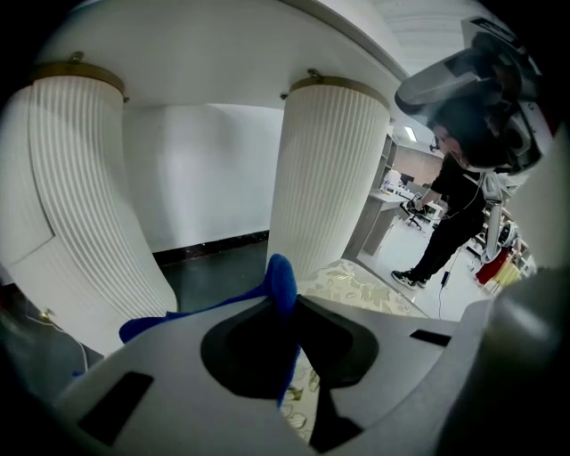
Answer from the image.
dist the point at x=335, y=203 to the blue cloth seen at x=280, y=278, in inches? Format: JSON
Answer:
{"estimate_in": 9.9}
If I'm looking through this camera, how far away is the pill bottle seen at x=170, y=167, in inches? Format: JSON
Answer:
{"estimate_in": null}
